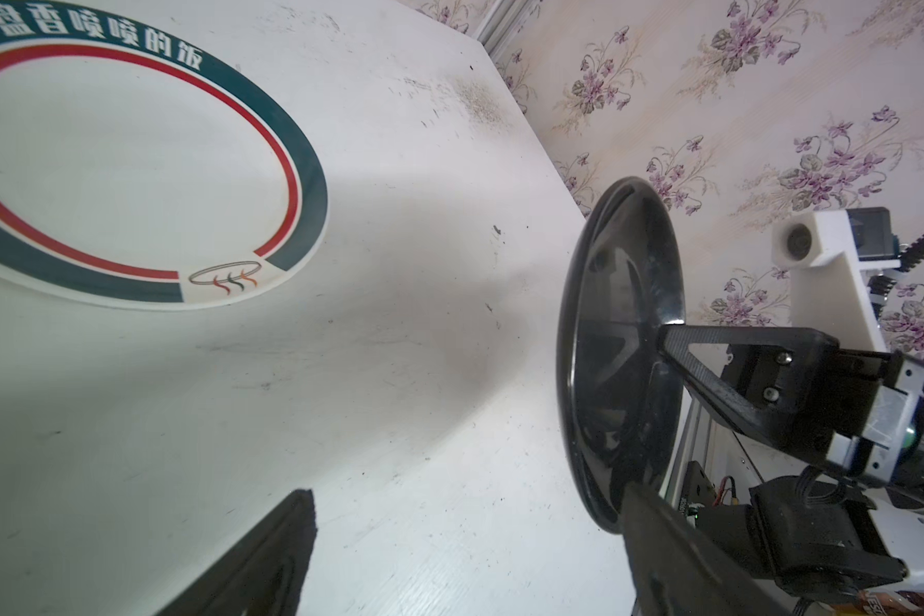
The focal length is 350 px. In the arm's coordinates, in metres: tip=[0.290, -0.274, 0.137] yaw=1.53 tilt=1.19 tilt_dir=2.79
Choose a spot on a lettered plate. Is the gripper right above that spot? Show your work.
Lettered plate: pixel (156, 192)
Going straight down, the gripper lands at: (319, 540)
Error right in the picture ≈ -0.127 m
Error up in the picture ≈ 0.150 m
Picture right, in the arm's axes = (cos(yaw), sin(yaw)) = (cos(1.53), sin(1.53)) = (0.041, 0.999)
Picture up, in the arm's axes = (-sin(yaw), cos(yaw)) = (-0.999, 0.041)
Move = error right × picture right + error up × picture up = -0.127 × (0.041, 0.999) + 0.150 × (-0.999, 0.041) = (-0.155, -0.121) m
New position = tip + move = (0.290, -0.274) + (-0.155, -0.121) = (0.135, -0.395) m
Distance to move = √((-0.155)² + (-0.121)²) = 0.197 m
Lined up (within 0.02 m)? 0.197 ≥ 0.02, so no
